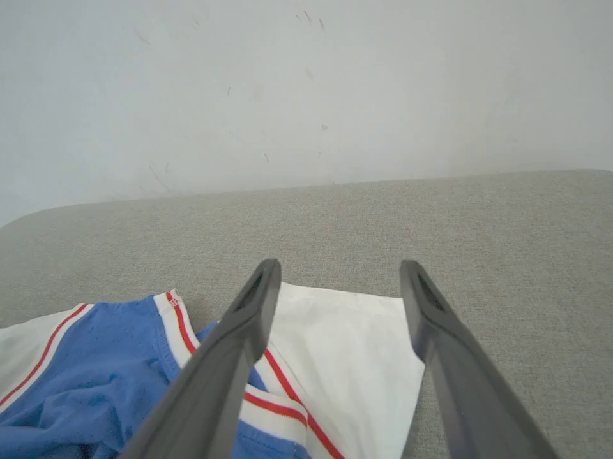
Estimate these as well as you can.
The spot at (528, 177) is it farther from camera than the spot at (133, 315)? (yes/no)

Yes.

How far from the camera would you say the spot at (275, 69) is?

50.0 centimeters.

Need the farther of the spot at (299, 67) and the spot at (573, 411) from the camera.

The spot at (299, 67).

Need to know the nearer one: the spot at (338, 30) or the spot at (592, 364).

The spot at (592, 364).

